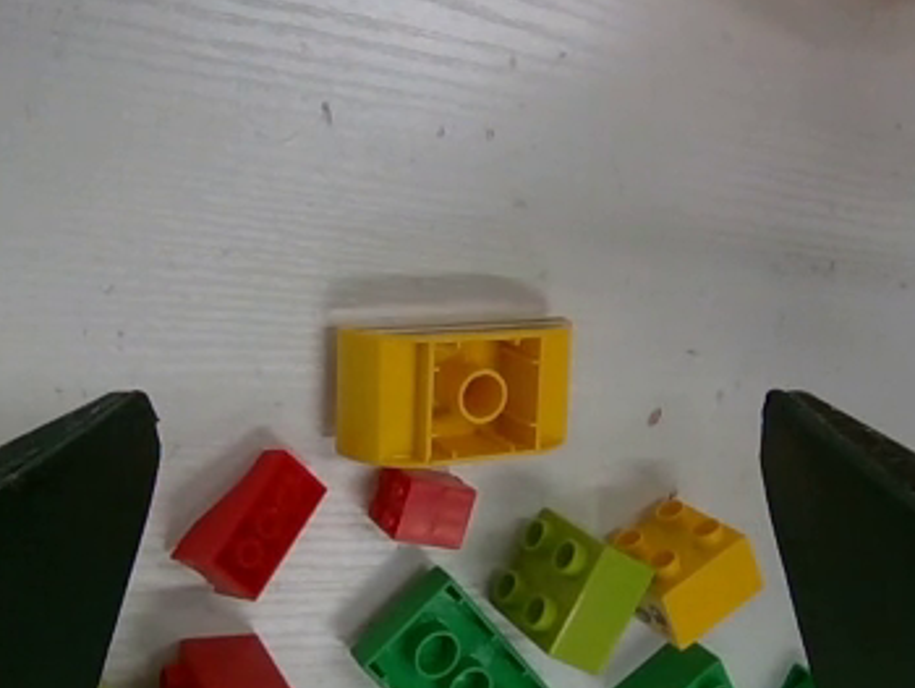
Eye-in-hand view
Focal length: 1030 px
[request] For the next grasp on the yellow brick seen at <707, 574>, shift left or shift right?
[reply] Right.
[request] Is the gripper going to be short of the yellow brick seen at <707, 574> even after moving 78mm in the direction it points?
[reply] No.
[request] Could you estimate how far the green brick seen at <435, 652> is from the fingertips of the gripper? Roughly is fine.
[reply] 143mm.
